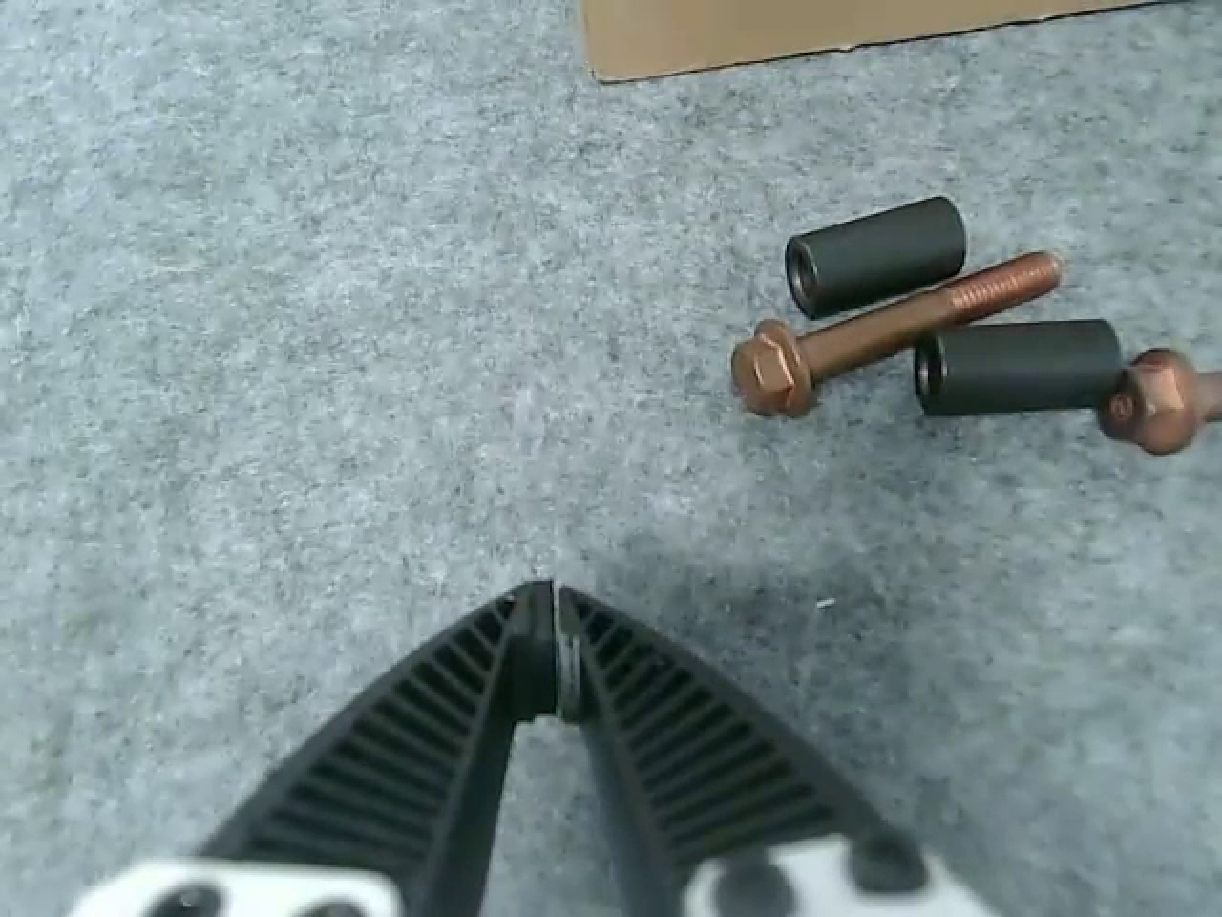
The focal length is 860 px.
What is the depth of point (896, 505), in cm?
17.3
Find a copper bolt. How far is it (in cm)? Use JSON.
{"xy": [778, 367], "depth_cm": 17.1}
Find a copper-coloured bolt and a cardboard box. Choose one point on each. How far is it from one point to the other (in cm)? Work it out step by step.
Copper-coloured bolt: at (1159, 405), depth ≈ 16.1 cm
Cardboard box: at (638, 39), depth ≈ 21.8 cm
Difference in the image plane ≈ 13.5 cm
Depth difference = 21.8 - 16.1 = 5.7 cm
Straight-line distance = √(difference in the image plane² + depth difference²) = √(13.5² + 5.7²) = 14.7 cm
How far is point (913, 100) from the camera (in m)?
0.219
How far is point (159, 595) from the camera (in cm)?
17.7
